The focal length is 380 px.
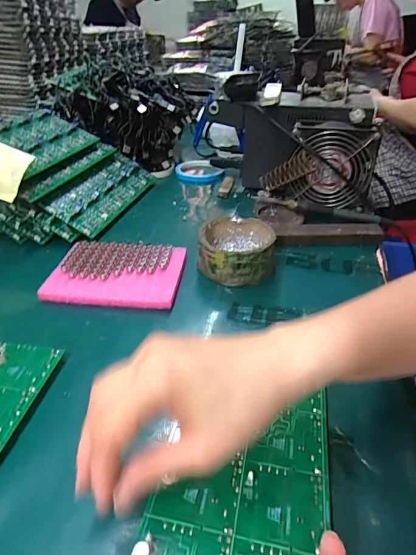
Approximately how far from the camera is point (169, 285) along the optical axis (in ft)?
1.35

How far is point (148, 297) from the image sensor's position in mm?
393

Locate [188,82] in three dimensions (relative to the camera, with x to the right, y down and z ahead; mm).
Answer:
(-50, -495, 956)

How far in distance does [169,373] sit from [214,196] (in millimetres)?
461

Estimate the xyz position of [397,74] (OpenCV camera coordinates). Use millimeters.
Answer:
(506, -542, 1005)

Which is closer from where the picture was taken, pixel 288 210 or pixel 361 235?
pixel 361 235

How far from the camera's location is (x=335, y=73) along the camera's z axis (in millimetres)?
1358

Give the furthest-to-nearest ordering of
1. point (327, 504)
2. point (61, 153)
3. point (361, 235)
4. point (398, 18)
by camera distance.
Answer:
point (398, 18) → point (61, 153) → point (361, 235) → point (327, 504)

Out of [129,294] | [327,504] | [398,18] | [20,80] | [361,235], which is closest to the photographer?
[327,504]

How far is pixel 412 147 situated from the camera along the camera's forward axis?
39.59 inches

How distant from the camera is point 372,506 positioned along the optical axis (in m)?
0.24

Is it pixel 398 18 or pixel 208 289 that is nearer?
pixel 208 289

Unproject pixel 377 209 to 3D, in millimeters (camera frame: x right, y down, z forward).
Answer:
(483, -194, 1069)

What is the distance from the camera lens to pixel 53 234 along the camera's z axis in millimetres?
491

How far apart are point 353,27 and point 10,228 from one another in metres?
2.52

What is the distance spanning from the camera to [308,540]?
215 millimetres

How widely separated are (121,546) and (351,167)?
0.51 meters

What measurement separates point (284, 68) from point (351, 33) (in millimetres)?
1630

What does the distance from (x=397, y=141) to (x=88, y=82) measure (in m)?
0.82

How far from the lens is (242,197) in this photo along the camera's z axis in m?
0.62

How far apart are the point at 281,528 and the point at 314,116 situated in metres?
0.51

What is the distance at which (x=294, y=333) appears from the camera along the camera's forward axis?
23.8cm

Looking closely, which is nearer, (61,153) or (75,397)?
(75,397)
